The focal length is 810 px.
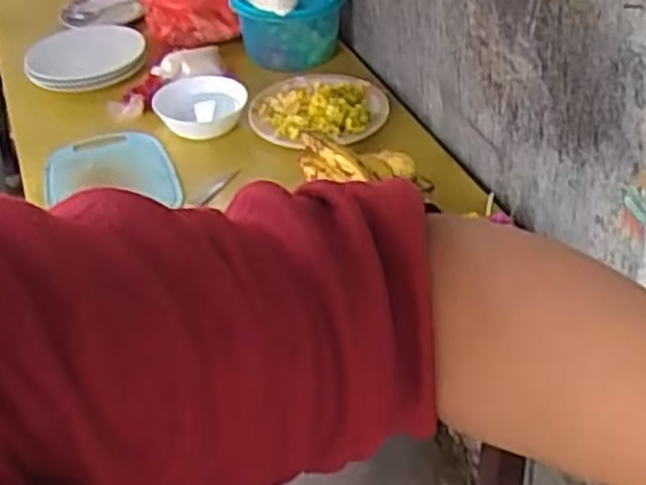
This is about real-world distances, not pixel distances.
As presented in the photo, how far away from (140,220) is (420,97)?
1.011m

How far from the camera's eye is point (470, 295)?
0.336 m

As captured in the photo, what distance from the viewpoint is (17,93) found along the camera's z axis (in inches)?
56.14

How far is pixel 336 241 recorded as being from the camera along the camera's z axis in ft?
1.052

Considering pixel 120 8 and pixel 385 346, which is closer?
pixel 385 346

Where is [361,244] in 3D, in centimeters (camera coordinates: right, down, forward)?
(1.5, 0.1, 32.2)

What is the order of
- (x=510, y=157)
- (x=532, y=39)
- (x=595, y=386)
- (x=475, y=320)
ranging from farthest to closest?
(x=510, y=157) → (x=532, y=39) → (x=475, y=320) → (x=595, y=386)

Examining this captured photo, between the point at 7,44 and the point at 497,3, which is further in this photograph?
the point at 7,44

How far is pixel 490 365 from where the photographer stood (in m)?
0.317

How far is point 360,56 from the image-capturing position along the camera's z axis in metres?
1.445

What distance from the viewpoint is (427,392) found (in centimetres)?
32.9

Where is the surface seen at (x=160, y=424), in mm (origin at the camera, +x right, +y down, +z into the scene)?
(-50, 56, 255)

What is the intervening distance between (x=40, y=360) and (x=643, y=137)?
705 millimetres

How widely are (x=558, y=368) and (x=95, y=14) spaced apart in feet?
4.740

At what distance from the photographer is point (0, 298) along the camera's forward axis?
234mm

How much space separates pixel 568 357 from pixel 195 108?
106.9cm

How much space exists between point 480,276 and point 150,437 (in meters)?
0.153

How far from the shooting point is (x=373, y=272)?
0.317m

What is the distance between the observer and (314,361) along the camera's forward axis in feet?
0.970

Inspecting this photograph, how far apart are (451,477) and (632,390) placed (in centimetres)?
144.6

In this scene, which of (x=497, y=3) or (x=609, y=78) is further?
(x=497, y=3)

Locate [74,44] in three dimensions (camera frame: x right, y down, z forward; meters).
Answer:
(-0.423, -0.338, 1.386)

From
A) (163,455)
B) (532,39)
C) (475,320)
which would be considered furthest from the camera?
(532,39)
